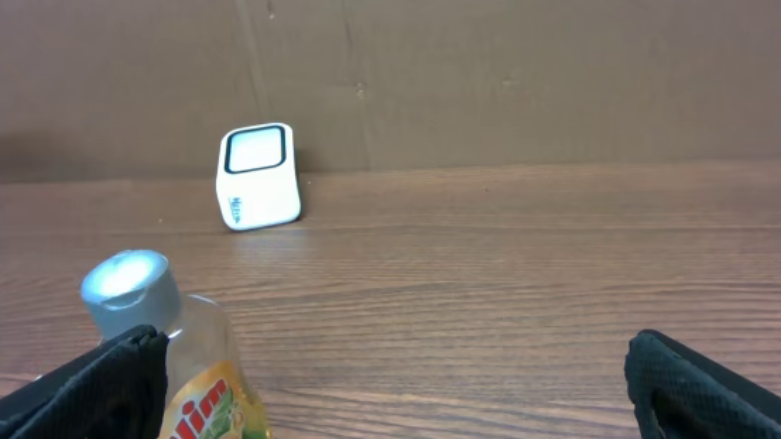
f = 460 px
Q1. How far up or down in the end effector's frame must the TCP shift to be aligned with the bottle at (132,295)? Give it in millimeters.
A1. down by 39 millimeters

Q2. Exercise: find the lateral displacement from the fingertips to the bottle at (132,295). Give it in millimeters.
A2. left by 105 millimeters

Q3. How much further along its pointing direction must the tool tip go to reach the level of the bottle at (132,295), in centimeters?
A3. 6.6 centimeters

